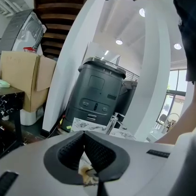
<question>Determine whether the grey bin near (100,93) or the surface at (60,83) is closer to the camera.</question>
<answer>the surface at (60,83)</answer>
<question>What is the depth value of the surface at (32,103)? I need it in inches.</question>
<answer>16.4 inches</answer>
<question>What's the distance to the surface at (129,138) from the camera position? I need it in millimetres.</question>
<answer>479 millimetres</answer>
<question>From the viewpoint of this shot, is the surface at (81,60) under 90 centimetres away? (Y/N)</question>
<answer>N</answer>
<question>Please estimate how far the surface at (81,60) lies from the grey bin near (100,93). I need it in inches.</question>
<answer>42.9 inches</answer>
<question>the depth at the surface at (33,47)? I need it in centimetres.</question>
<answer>75.5 centimetres</answer>
